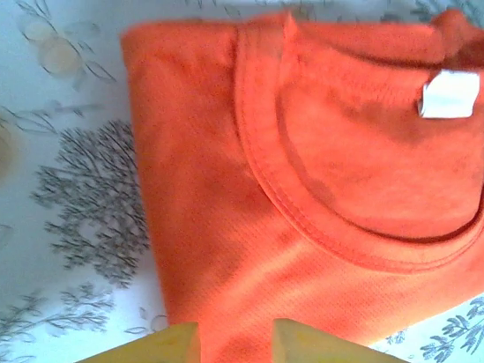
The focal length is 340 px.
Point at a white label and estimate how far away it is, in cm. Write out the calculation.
Position in the image: (450, 94)
Edges: (449, 70), (449, 117)
Span in the image = 117 - 70 = 47 px
Real span ≈ 1.8 cm
Depth = focal length × real span / span in the image = 340 × 1.8 / 47 = 13.0 cm
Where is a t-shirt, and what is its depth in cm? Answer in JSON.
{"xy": [308, 202], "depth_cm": 12.3}
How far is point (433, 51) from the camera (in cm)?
14.3
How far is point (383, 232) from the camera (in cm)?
13.7
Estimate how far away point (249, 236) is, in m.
0.12
